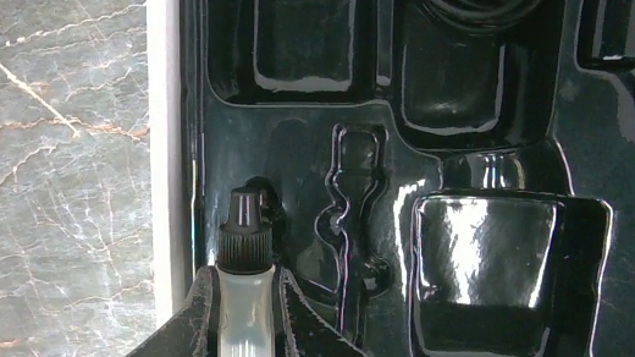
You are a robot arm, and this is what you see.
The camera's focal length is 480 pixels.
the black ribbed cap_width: 0.015 m
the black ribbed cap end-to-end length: 0.025 m
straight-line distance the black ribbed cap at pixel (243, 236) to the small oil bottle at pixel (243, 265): 0.009 m
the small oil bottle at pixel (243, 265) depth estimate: 0.139 m
